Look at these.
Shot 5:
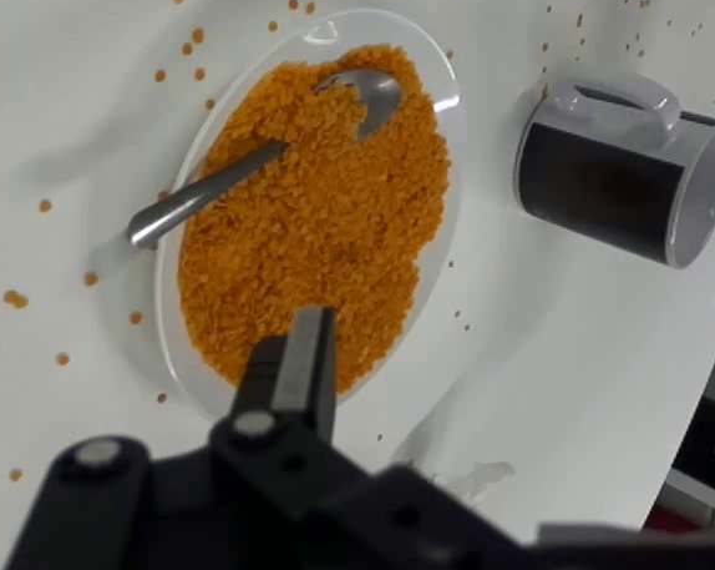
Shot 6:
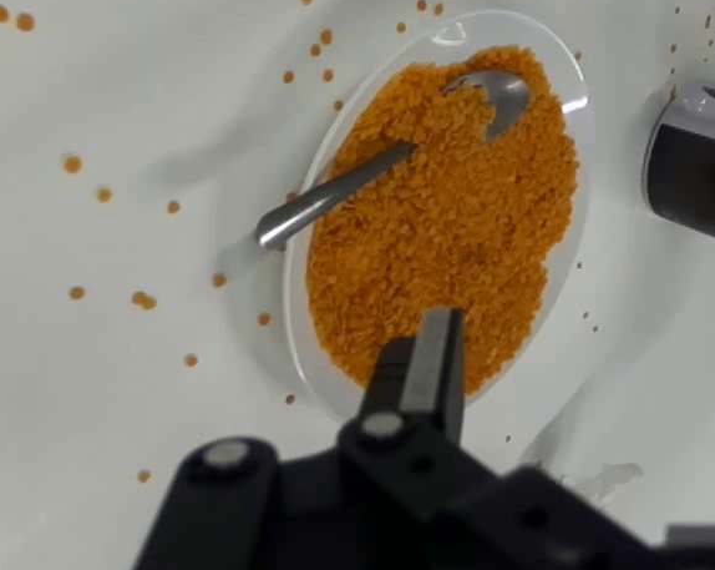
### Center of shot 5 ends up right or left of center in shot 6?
right

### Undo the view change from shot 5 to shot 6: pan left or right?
right

